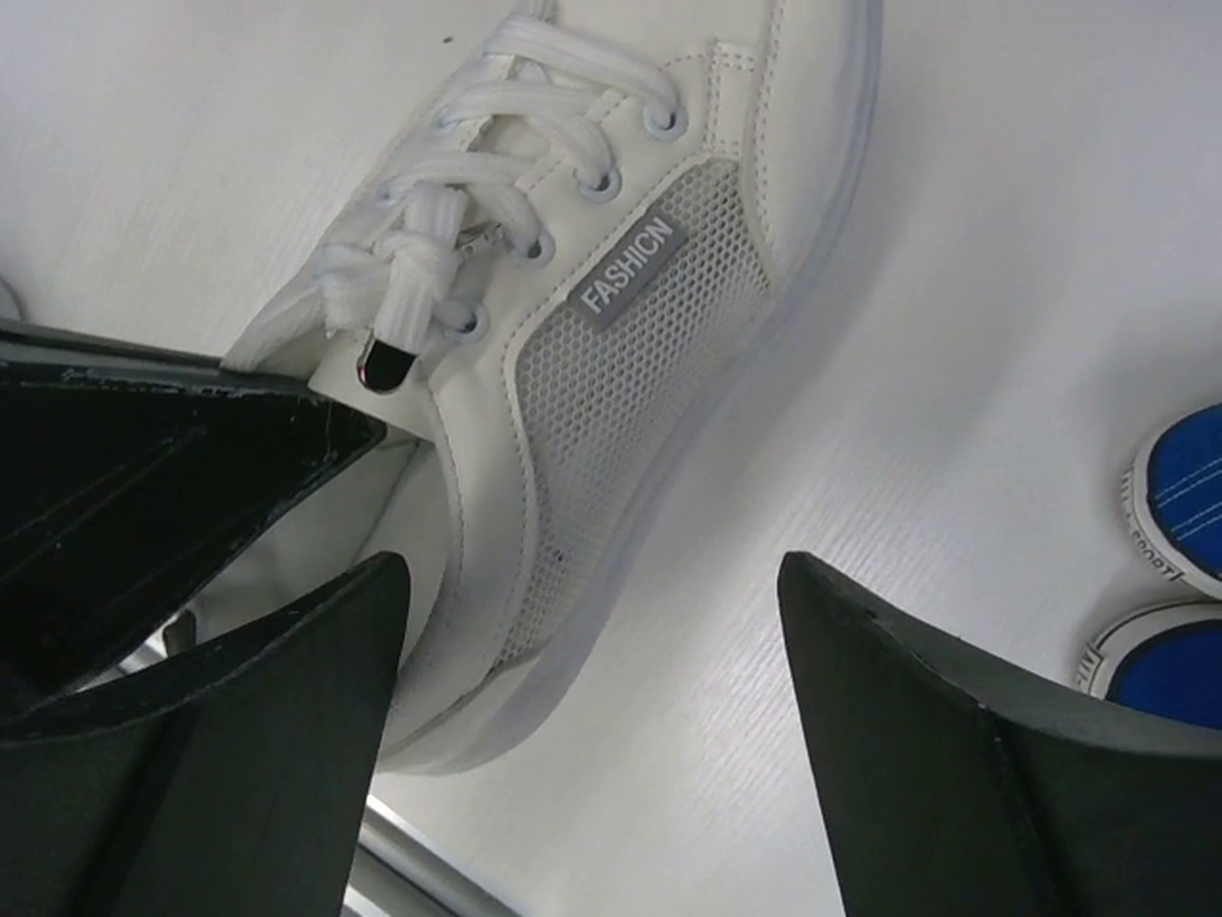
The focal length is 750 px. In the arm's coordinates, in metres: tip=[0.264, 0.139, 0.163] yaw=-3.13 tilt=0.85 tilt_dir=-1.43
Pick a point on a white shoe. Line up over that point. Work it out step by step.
White shoe: pixel (613, 201)
Spot straight below the gripper: (601, 556)
Gap right in the image ≈ 0.005 m
Gap up in the image ≈ 0.071 m
Image right, in the arm's axes = (cos(yaw), sin(yaw)) = (cos(-3.13), sin(-3.13)) = (-1.000, -0.012)
Image up, in the arm's axes = (-sin(yaw), cos(yaw)) = (0.012, -1.000)
Move = gap right · image right + gap up · image up = 0.005 · (-1.000, -0.012) + 0.071 · (0.012, -1.000) = (-0.004, -0.071) m
New position = tip + move = (0.264, 0.139) + (-0.004, -0.071) = (0.260, 0.068) m
Distance to move = √((-0.004)² + (-0.071)²) = 0.071 m
Lined up before moving (within 0.02 m)? 0.071 ≥ 0.02, so no
